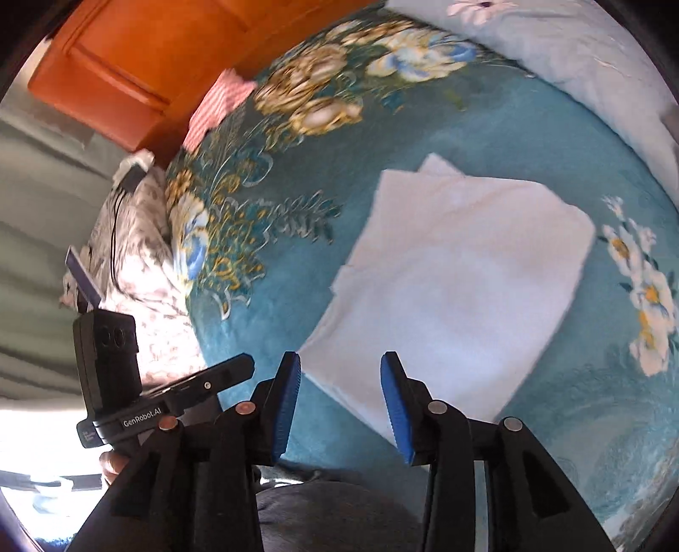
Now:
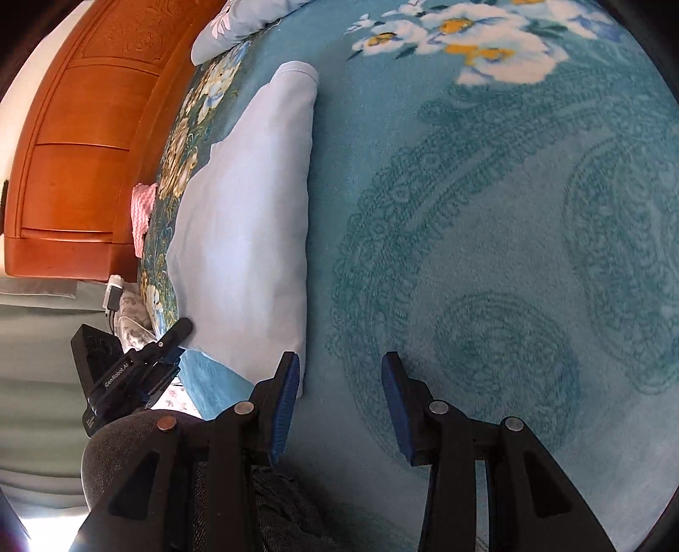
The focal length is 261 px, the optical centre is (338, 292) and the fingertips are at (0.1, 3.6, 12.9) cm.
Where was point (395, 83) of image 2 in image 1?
[611, 307]
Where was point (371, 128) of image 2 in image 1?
[589, 330]
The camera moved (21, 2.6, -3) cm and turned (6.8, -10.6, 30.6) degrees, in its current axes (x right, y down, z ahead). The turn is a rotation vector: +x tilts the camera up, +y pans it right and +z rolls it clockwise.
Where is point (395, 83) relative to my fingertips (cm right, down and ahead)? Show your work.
In image 1: (611, 307)
Lens distortion: too large to triangulate
Depth by eye ≈ 12.3 cm
Right of the camera ≈ 3.6 cm
Down from the camera ≈ -13.2 cm
From the fingertips = (right, down, depth) - fingertips = (3.6, -13.2, 12.3) - (0.1, 3.6, 12.9) = (3.5, -16.8, -0.6) cm
If I closed now, would that point be between the fingertips? no
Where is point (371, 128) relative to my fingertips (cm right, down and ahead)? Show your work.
In image 1: (589, 330)
Lens distortion: too large to triangulate
Depth by eye ≈ 13.5 cm
Right of the camera ≈ 2.0 cm
Down from the camera ≈ -10.0 cm
From the fingertips = (right, down, depth) - fingertips = (2.0, -10.0, 13.5) - (0.1, 3.6, 12.9) = (1.9, -13.6, 0.6) cm
If I closed now, would that point be between the fingertips? no
